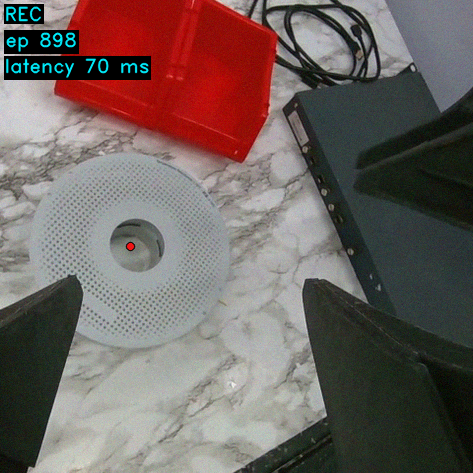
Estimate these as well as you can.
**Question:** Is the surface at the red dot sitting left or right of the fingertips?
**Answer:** Left

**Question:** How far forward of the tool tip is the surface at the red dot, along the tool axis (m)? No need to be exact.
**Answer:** 0.20 m

